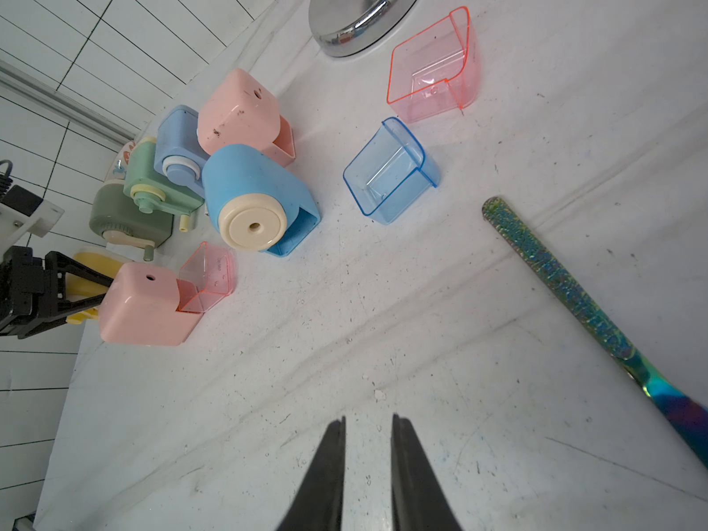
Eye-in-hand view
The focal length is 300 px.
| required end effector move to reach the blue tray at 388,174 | 1.4 cm right / 4.1 cm up / 18.9 cm forward |
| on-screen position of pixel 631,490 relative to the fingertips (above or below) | below |
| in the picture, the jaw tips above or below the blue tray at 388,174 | below |
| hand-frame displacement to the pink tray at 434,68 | 5.2 cm right / 11.4 cm up / 22.8 cm forward |
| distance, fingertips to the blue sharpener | 17.0 cm |
